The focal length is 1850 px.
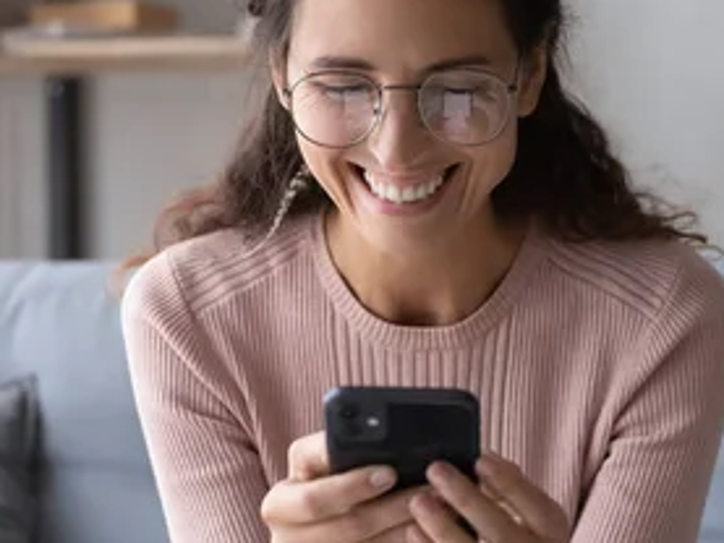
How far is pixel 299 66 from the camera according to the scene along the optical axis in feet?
3.55

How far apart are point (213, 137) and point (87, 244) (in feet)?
0.87

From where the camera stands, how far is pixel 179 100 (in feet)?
9.58

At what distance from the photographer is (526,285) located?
1.21 metres

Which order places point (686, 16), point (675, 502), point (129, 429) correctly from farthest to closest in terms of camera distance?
1. point (686, 16)
2. point (129, 429)
3. point (675, 502)

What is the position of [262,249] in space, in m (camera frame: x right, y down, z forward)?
(-0.07, -0.02, 1.26)

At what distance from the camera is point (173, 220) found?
1332 mm

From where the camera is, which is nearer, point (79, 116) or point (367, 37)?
point (367, 37)

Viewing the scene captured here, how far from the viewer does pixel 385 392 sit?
950 mm

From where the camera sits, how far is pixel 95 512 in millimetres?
1737

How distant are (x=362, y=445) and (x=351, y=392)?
3 cm

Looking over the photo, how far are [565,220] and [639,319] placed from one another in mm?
100

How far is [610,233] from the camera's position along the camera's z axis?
4.06ft

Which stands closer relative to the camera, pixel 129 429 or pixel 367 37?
pixel 367 37

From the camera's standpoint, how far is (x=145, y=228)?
293cm

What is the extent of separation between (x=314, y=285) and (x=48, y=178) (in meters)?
1.78

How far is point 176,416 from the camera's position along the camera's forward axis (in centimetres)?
120

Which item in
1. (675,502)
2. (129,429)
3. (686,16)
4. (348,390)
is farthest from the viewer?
(686,16)

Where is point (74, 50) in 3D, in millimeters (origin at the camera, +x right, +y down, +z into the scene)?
(-408, -314, 2629)

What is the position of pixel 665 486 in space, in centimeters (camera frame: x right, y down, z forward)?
(19, 14, 116)

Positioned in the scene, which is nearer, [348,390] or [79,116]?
[348,390]

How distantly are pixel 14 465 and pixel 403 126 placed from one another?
0.80m

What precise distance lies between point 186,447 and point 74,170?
70.4 inches
